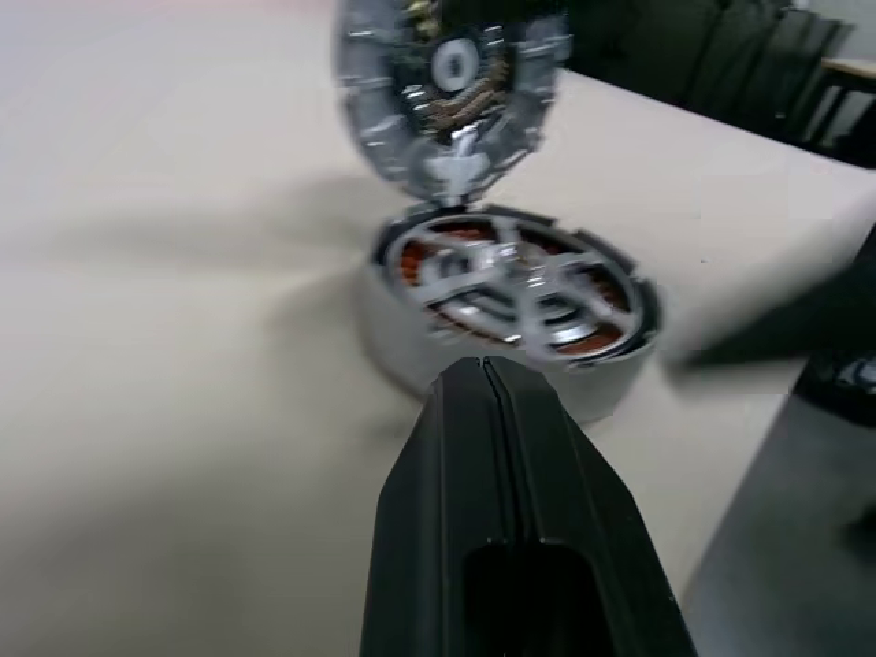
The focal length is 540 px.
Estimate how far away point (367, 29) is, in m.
0.15
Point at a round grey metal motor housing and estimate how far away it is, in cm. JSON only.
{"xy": [490, 281], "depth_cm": 16.5}
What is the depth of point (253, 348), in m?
0.15
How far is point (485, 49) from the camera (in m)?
0.17
